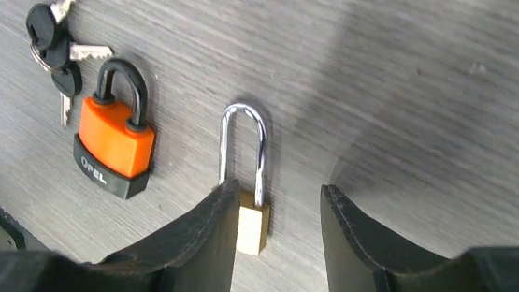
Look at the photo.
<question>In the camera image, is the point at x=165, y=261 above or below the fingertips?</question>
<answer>below</answer>
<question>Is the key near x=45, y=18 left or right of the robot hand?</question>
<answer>left</answer>
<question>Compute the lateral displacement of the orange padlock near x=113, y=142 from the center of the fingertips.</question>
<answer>8.4 cm to the left</answer>
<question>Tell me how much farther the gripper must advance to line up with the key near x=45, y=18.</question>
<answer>9.1 cm</answer>
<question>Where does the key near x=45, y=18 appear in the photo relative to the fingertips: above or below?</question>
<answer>above</answer>
